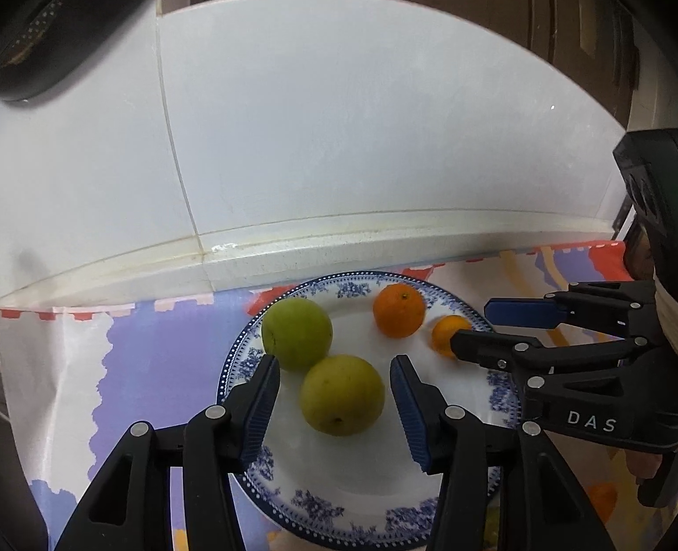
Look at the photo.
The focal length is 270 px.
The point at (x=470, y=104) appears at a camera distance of 17.2 cm.
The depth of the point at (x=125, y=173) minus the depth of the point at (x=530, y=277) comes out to -12.0 cm.
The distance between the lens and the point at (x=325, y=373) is 13.7 cm.
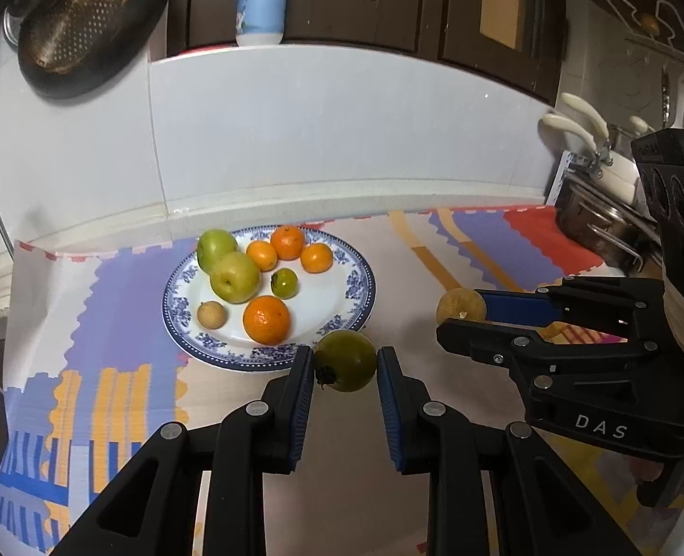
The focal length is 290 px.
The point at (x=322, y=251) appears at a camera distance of 30.8 cm.
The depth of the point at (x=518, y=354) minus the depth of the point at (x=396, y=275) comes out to -22.9 cm.
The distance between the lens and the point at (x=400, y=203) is 41.9 cm.
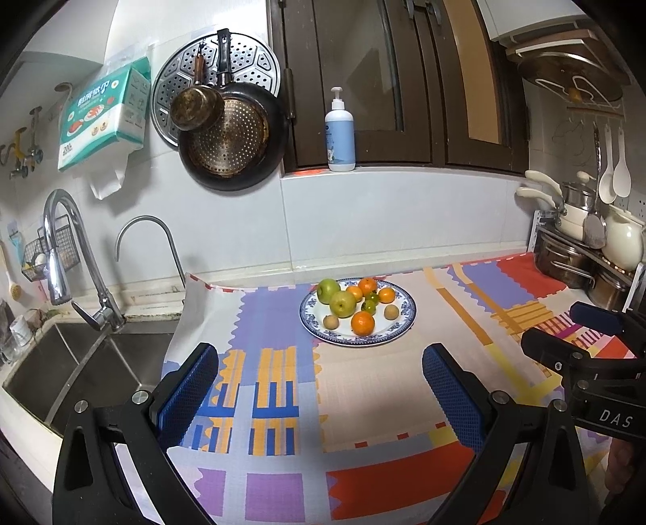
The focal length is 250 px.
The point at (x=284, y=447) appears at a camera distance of 23.6 cm.
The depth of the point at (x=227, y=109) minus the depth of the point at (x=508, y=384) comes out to 9.8 cm.
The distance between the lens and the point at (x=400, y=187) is 49.6 cm.
